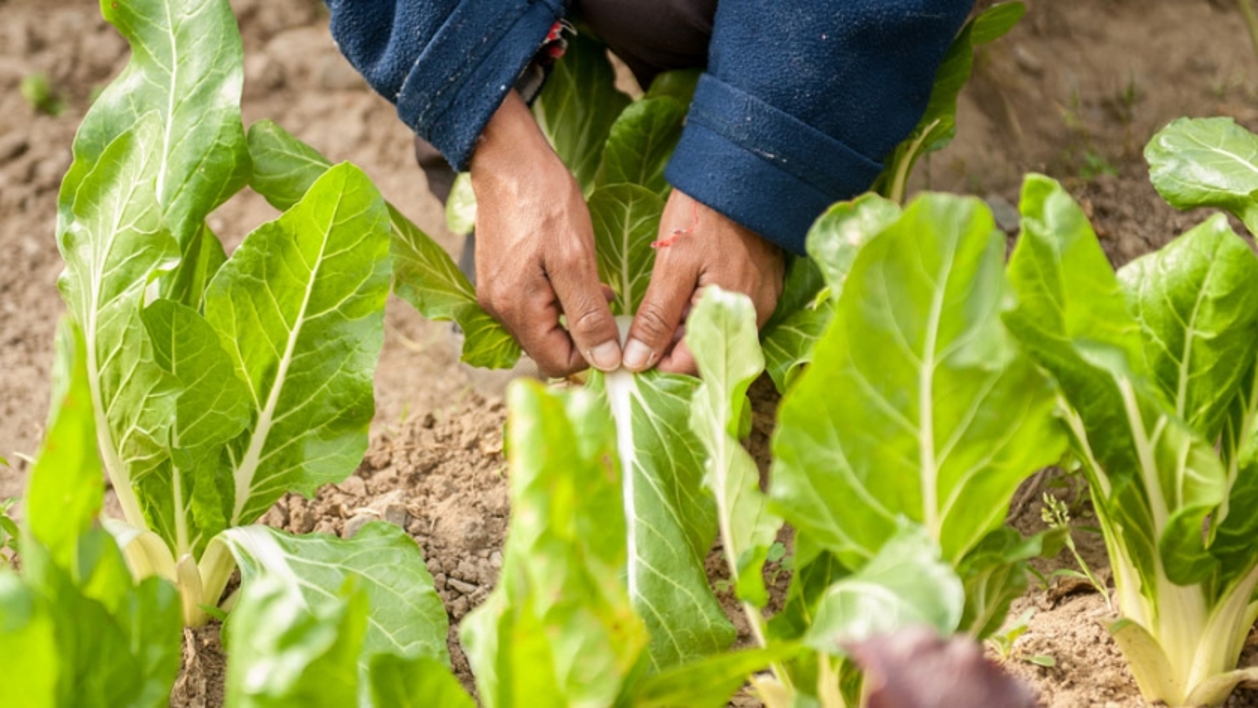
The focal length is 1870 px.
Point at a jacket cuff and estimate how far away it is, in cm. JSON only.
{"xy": [763, 165], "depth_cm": 128.3}
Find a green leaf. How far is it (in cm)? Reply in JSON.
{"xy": [116, 300], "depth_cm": 120.2}
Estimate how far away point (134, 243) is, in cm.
120.2
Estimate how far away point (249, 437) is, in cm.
124.8
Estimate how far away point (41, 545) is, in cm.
96.3
